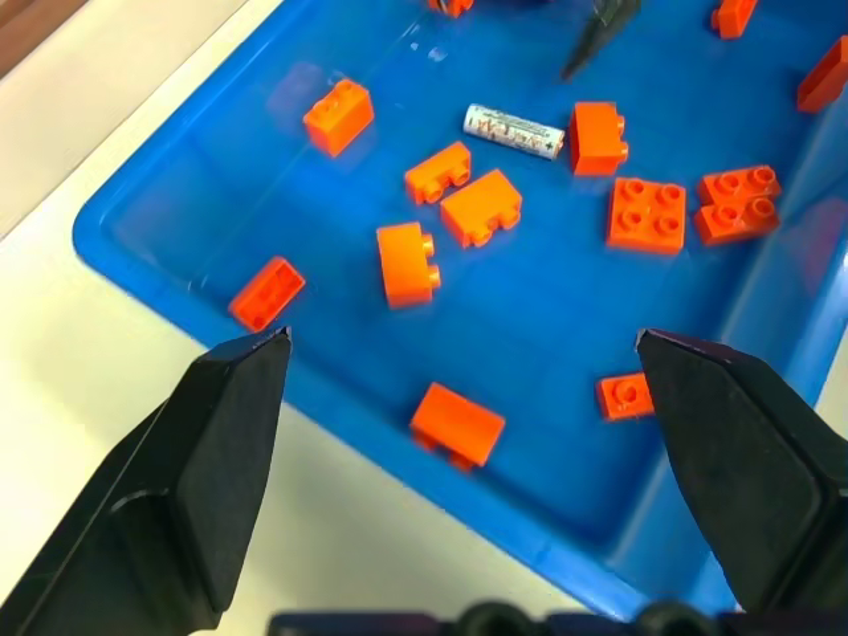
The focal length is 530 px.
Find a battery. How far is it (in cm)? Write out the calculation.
Location: (484, 122)
Opposite edges: (466, 117), (562, 146)
Apparent span = √((562 - 466)² + (146 - 117)²) = 100 px
Actual span ≈ 4.5 cm
Depth = focal length · actual span / apparent span = 530 · 4.5 / 100 = 23.9 cm
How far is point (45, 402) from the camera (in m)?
0.212
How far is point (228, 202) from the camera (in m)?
0.225
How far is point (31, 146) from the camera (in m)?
0.250
